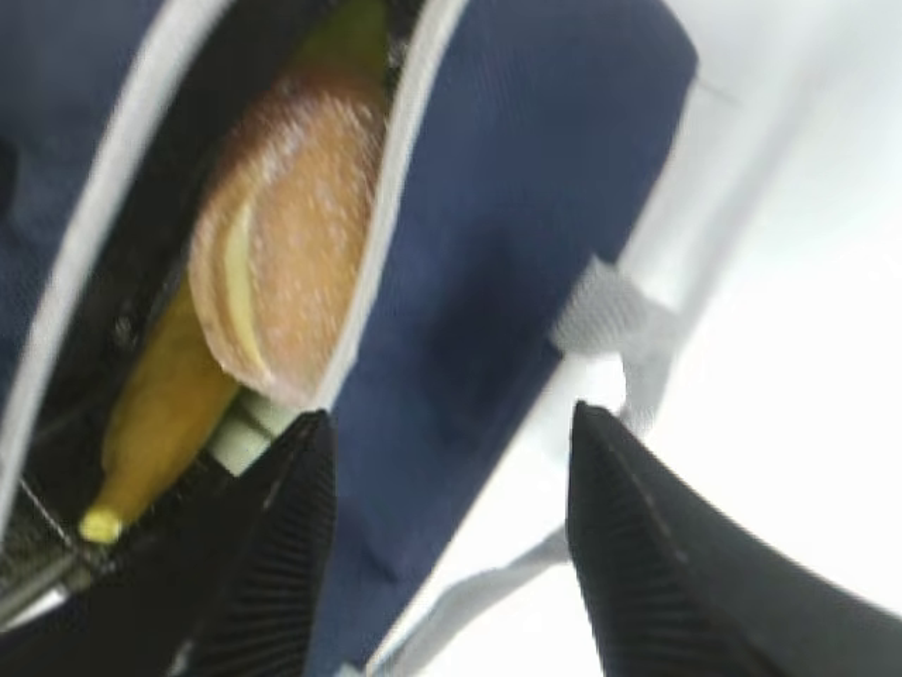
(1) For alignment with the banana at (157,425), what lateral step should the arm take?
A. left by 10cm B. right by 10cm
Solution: A
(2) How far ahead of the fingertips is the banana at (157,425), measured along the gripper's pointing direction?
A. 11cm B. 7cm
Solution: A
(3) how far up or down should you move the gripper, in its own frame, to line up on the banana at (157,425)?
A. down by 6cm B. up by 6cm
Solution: A
